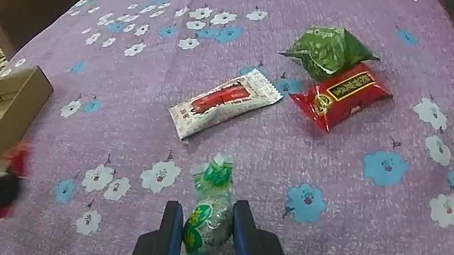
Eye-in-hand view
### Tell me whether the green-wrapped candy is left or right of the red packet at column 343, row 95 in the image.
left

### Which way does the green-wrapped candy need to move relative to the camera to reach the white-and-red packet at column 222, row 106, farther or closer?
farther

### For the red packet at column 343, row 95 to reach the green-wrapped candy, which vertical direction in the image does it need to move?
down

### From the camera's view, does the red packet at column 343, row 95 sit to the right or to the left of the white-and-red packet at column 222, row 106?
right

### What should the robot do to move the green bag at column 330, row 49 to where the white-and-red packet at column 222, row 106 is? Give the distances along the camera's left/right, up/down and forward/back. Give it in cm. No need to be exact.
7 left, 3 down and 2 forward

